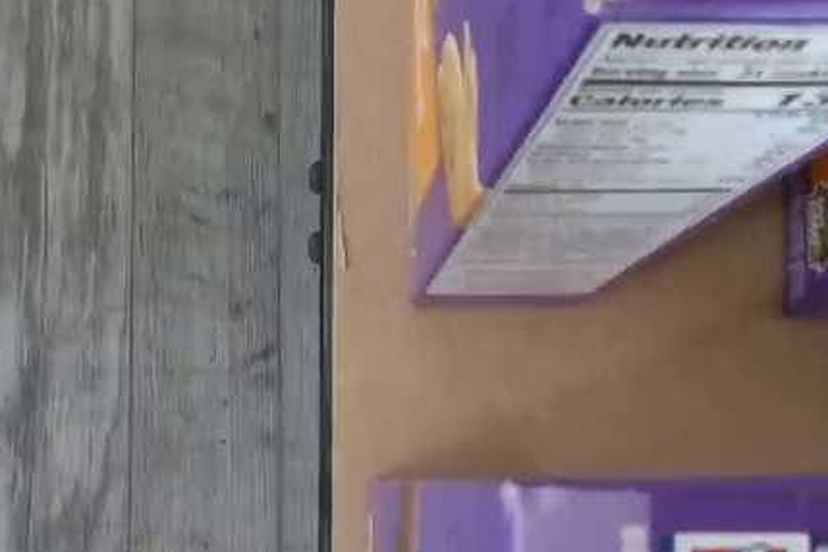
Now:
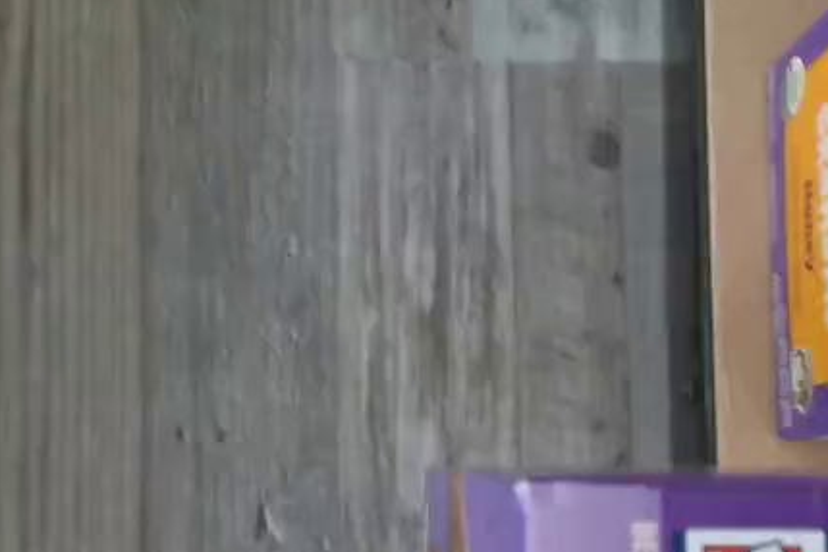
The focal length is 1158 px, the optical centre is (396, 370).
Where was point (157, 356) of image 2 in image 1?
out of view
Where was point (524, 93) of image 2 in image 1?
out of view
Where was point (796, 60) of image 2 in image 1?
out of view
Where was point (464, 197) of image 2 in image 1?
[67, 10]
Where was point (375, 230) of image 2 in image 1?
out of view
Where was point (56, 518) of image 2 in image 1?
out of view
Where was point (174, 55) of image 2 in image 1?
out of view
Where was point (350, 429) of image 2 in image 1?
out of view
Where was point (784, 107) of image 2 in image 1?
out of view
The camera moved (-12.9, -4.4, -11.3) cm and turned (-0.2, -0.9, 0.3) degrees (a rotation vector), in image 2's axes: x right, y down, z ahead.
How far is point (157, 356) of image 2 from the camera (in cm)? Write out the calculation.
In image 1: out of view, so can't triangulate
Depth ≈ 47.7 cm
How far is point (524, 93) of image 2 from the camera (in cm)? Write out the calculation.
In image 1: out of view, so can't triangulate
Depth ≈ 49.7 cm
